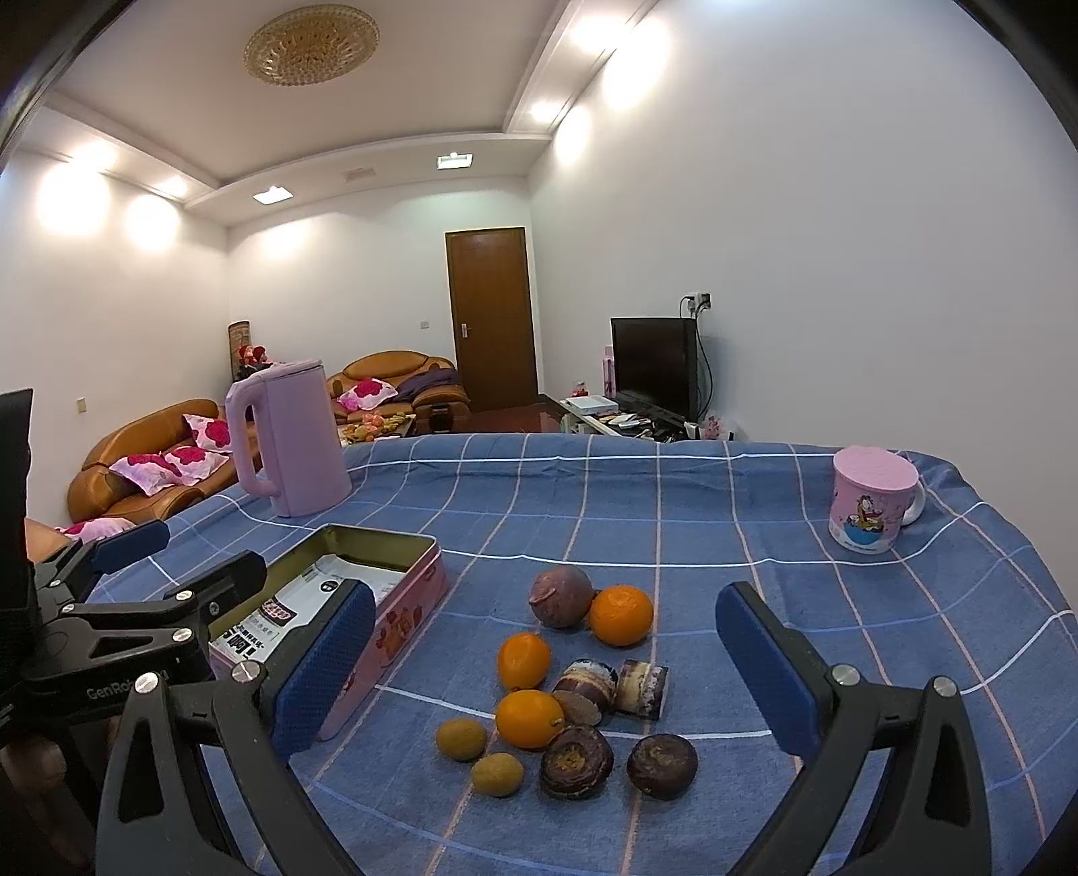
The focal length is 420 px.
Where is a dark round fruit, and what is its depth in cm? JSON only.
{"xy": [664, 761], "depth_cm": 16.0}
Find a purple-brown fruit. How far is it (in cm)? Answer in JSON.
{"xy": [563, 594], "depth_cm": 28.1}
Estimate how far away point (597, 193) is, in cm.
235.7
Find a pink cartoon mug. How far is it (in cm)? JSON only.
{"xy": [877, 500], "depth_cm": 29.8}
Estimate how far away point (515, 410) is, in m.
4.58
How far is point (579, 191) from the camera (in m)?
2.65
